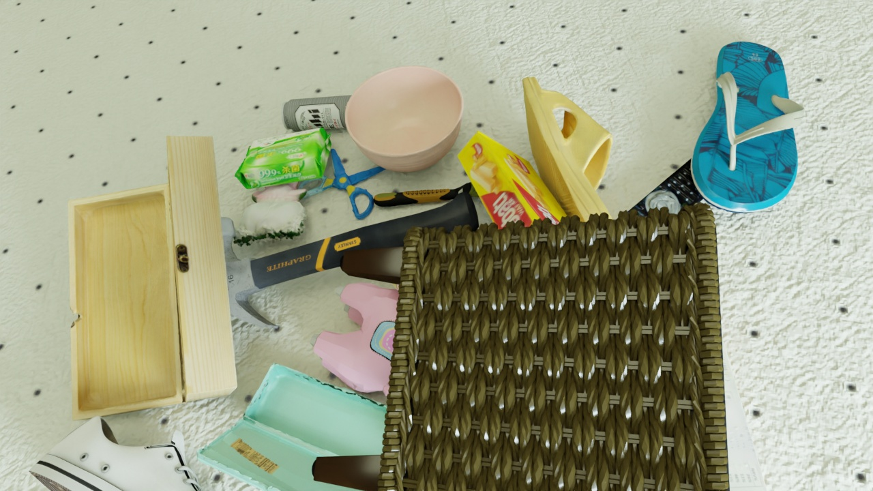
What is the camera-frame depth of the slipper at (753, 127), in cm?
73.8
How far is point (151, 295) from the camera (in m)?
0.60
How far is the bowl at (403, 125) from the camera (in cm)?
80.0
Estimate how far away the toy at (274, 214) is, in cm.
77.9
